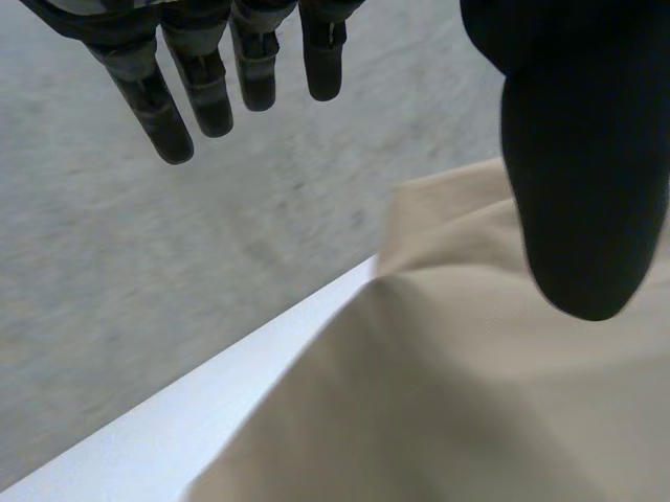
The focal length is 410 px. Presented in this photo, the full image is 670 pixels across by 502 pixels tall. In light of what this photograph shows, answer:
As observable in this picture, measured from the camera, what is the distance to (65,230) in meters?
0.530

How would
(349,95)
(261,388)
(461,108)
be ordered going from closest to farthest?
(261,388), (349,95), (461,108)

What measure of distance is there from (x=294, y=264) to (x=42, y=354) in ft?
1.187

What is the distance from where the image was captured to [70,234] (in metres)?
0.532

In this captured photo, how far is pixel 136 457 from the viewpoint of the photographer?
440 mm

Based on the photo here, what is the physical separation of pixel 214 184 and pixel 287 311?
0.227 meters

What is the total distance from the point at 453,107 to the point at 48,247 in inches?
27.93

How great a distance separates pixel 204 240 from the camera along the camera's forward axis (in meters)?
0.606

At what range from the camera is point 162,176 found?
22.70 inches

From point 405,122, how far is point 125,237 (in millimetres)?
504

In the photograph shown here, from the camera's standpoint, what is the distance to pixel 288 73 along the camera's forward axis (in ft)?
2.119

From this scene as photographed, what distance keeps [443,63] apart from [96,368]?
77.2 cm

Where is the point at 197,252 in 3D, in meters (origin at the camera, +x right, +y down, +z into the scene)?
(-0.204, -0.003, 0.603)

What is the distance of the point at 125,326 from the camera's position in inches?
22.31

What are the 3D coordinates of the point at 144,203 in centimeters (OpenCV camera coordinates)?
(-26.5, -7.1, 56.9)

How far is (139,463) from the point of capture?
423 mm

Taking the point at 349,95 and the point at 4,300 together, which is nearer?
the point at 4,300

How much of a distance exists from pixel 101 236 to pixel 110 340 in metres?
0.142

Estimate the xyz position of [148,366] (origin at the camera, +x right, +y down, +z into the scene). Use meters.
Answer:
(-0.267, 0.160, 0.582)

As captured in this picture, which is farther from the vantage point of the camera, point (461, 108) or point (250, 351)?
point (461, 108)

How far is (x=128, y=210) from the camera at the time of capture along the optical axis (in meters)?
0.560

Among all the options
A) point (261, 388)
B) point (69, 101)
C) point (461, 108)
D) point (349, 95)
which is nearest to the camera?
point (261, 388)

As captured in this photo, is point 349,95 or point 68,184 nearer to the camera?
point 68,184
